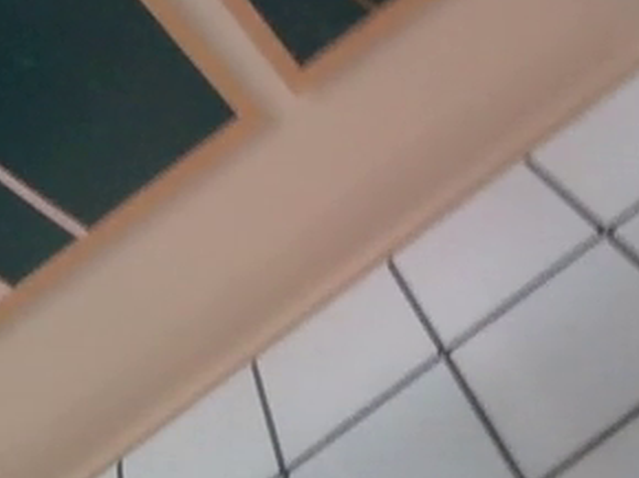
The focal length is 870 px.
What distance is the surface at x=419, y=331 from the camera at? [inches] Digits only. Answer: 17.7
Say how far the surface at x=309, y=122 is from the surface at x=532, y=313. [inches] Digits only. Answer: 6.7
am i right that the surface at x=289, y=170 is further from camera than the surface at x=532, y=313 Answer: Yes
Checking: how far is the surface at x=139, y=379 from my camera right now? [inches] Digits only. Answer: 21.4
